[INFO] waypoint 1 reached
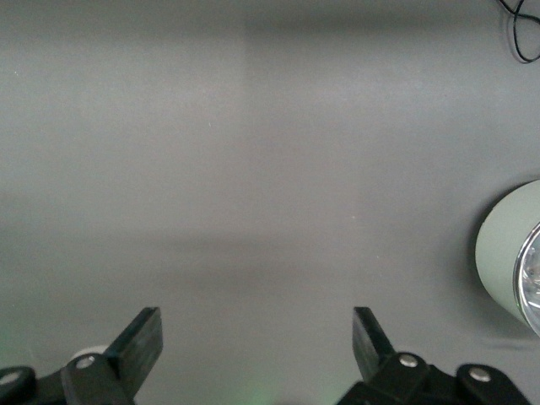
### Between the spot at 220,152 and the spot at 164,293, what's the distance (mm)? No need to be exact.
312

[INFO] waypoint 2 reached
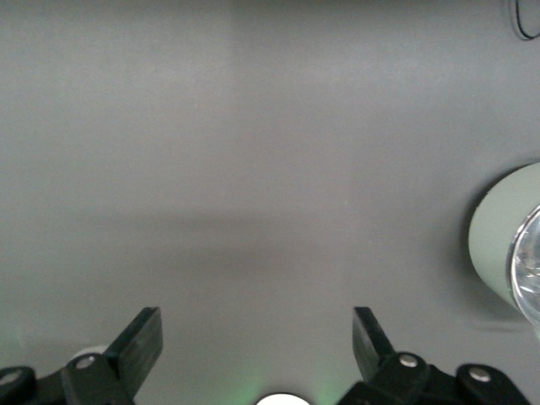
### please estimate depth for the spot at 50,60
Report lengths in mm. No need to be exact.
570

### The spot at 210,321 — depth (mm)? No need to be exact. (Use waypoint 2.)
660

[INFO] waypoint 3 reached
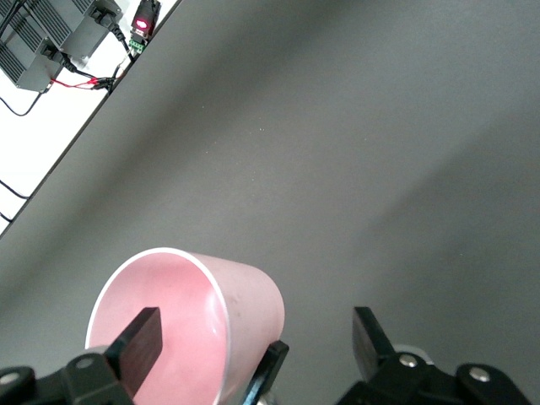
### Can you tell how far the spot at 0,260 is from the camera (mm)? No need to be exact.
722

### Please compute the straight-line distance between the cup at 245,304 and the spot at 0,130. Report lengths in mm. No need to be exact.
790

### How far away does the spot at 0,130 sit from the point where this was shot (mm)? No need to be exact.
670

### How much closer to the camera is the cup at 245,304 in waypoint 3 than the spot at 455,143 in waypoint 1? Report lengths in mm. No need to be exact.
403

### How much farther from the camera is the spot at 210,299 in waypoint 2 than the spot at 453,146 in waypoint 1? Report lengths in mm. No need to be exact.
104

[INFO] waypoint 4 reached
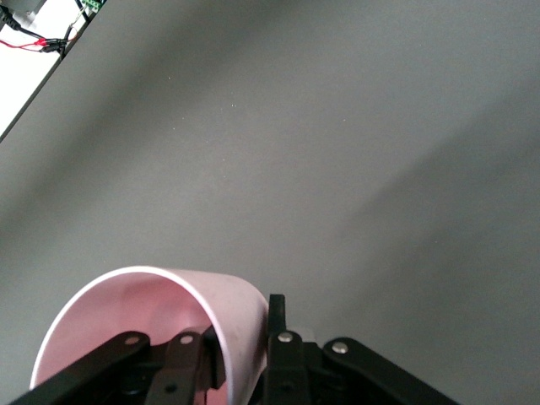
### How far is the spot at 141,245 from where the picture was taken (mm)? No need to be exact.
563

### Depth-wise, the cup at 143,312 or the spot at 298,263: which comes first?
cup at 143,312

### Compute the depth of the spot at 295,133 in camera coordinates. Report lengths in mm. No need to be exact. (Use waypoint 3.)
508

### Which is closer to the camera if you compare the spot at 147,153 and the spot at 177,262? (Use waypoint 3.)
spot at 177,262

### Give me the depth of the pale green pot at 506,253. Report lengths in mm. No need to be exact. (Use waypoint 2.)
447

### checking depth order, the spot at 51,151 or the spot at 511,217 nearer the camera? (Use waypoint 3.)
spot at 511,217

